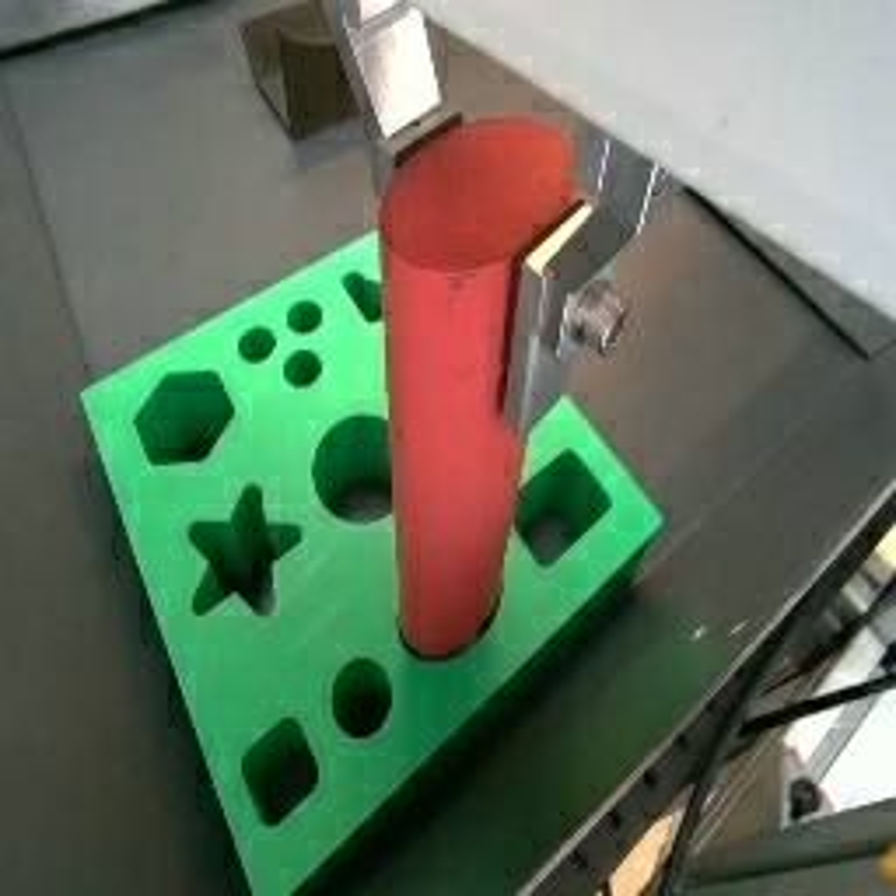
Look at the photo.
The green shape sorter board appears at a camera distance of 0.29 metres.
